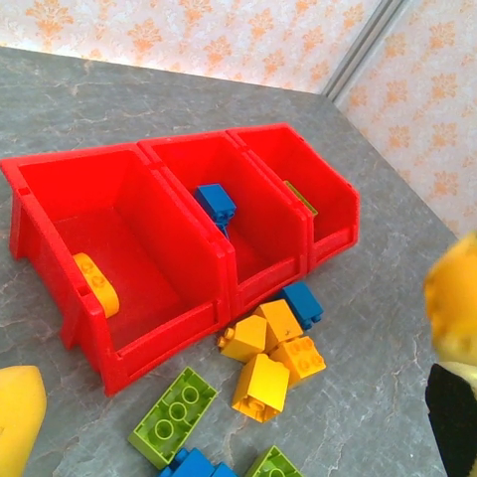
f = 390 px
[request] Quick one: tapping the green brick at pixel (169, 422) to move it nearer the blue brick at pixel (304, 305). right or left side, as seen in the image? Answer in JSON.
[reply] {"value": "left"}
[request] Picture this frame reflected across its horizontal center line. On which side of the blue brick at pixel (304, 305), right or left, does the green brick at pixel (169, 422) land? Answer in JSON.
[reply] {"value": "left"}
